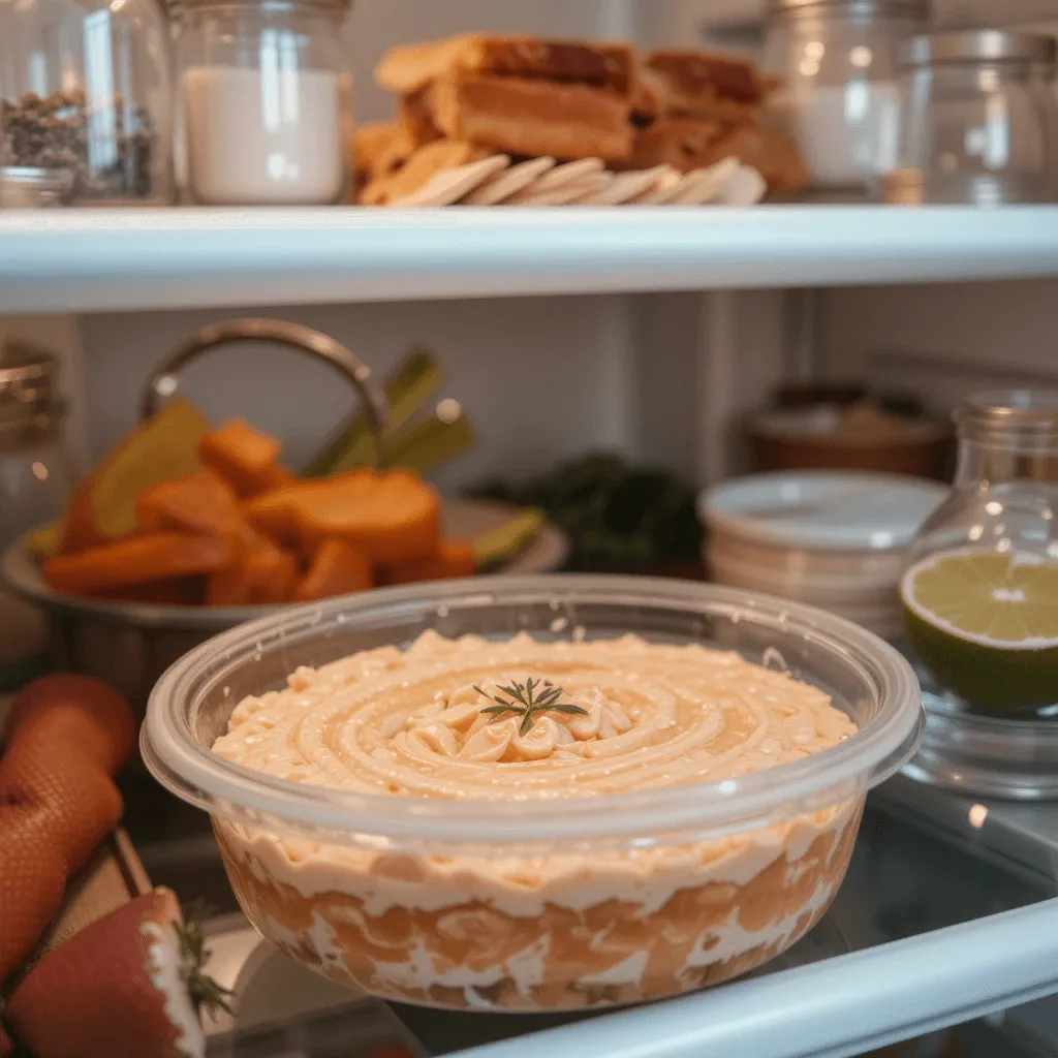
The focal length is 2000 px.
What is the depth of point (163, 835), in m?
0.706
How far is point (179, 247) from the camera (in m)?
0.573
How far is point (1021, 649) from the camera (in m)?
0.694
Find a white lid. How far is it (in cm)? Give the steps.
Position in the image: (823, 509)
Edges: (698, 509), (935, 509)
Apparent size = 935 − 698 = 237 px
Real size ≈ 10.1 cm
Depth = focal length × real size / apparent size = 2000 × 10.1 / 237 = 85.2 cm
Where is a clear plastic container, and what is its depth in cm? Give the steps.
Position in the image: (533, 851)
Edges: (163, 783), (909, 756)
Apparent size = √((909 − 163)² + (783 − 756)²) = 746 px
Real size ≈ 20.9 cm
Depth = focal length × real size / apparent size = 2000 × 20.9 / 746 = 56.0 cm
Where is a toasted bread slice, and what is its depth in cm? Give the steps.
Position in the image: (508, 61)
Edges: (379, 63), (634, 63)
Apparent size = 634 − 379 = 255 px
Real size ≈ 8.8 cm
Depth = focal length × real size / apparent size = 2000 × 8.8 / 255 = 69.0 cm
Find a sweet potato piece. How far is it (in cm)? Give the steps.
Position in the image: (355, 515)
Edges: (246, 508), (440, 521)
Apparent size = √((440 − 246)² + (521 − 508)²) = 194 px
Real size ≈ 7.4 cm
Depth = focal length × real size / apparent size = 2000 × 7.4 / 194 = 76.3 cm
